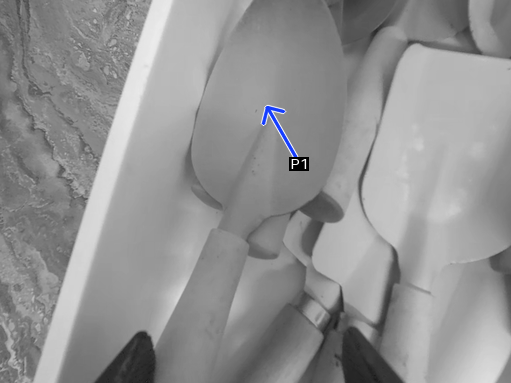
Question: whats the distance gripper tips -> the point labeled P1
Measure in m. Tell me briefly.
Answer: 0.078 m, roughly.

